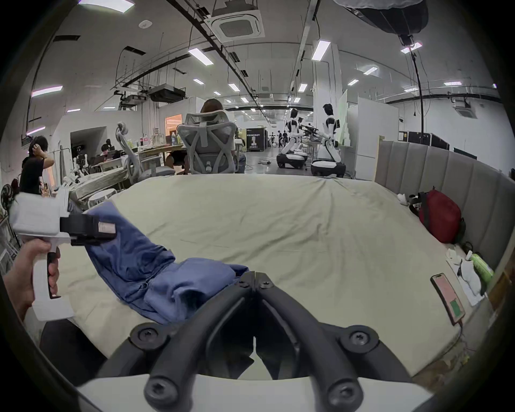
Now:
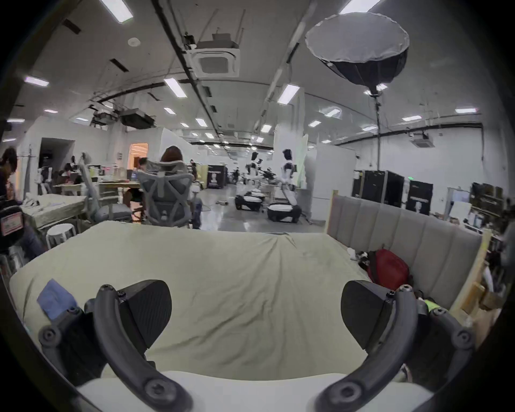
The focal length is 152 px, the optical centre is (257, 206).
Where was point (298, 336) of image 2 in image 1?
[359, 259]
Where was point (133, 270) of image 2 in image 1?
[177, 205]
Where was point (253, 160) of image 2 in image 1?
[292, 118]
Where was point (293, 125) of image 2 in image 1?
[331, 83]
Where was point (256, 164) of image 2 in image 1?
[296, 122]
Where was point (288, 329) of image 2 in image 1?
[347, 251]
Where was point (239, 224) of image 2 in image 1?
hidden
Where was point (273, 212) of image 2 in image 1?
[317, 168]
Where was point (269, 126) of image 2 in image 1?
[306, 85]
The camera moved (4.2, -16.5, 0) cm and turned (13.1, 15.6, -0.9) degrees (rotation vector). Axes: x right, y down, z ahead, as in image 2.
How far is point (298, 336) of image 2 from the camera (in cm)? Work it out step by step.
Same point in image 1: (359, 259)
Lens distortion: too large to triangulate
Depth by eye ~ 31.9 cm
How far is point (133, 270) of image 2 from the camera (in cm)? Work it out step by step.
Same point in image 1: (177, 205)
Lens distortion: too large to triangulate
Depth by eye ~ 47.8 cm
